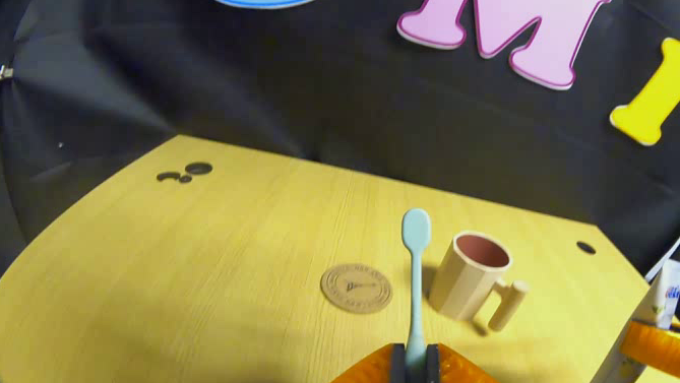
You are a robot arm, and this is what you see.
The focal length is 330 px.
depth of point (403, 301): 38.2 centimetres
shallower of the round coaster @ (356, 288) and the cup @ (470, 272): the cup
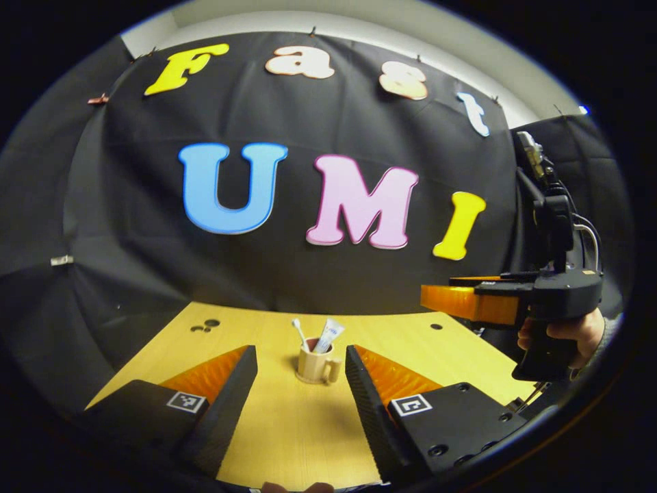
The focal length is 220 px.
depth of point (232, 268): 69.2 centimetres
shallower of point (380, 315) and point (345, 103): point (345, 103)
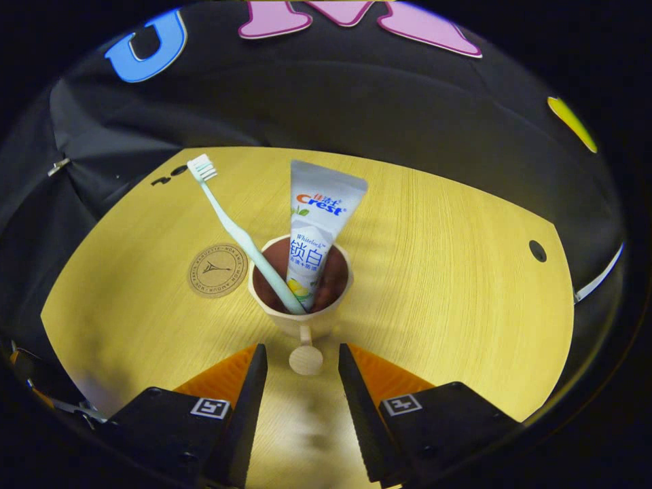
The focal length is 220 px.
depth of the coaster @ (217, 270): 25.9 centimetres
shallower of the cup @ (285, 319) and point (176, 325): the cup @ (285, 319)
